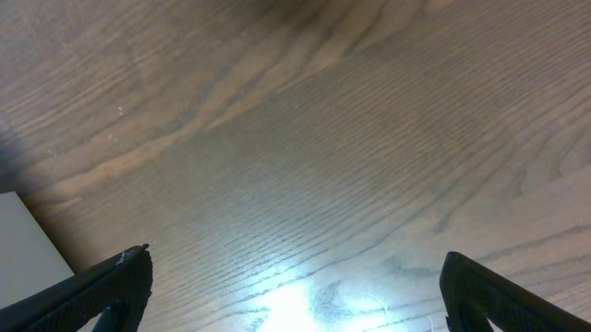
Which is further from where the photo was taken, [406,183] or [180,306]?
[180,306]

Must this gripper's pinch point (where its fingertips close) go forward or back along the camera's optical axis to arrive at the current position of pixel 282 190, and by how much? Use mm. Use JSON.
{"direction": "forward", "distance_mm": 181}

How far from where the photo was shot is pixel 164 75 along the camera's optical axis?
10.78 inches

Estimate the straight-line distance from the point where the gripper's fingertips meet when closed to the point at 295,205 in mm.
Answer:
182

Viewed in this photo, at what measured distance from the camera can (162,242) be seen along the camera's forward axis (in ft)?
0.947

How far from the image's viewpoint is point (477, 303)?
0.077 metres

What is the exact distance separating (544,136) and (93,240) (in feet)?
1.403

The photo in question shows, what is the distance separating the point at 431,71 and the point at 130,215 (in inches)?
12.11

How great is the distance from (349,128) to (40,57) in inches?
11.71

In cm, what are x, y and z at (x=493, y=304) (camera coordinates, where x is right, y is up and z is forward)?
(4.8, -3.4, 7.1)

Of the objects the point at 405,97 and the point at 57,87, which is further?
the point at 57,87

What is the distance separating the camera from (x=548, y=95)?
25.3 centimetres

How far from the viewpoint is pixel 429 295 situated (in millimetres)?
275

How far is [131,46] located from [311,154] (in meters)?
0.193

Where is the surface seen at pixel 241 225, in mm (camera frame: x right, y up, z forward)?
(-48, -57, 282)

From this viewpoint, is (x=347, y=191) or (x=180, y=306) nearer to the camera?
(x=347, y=191)

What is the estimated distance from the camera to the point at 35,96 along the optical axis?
28.4 cm

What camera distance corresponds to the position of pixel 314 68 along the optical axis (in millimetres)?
264

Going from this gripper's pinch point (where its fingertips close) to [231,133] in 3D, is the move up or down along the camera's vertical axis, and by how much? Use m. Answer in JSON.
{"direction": "up", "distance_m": 0.064}

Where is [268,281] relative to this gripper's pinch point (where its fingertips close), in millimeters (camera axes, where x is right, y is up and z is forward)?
(-23, -77, 190)

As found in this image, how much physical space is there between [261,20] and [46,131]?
232 mm

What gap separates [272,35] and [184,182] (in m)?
0.157

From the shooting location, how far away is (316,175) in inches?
10.74

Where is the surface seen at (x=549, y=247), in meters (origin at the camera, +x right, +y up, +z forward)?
(0.229, -0.074, 0.264)

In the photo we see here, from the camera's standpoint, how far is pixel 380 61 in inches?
10.24
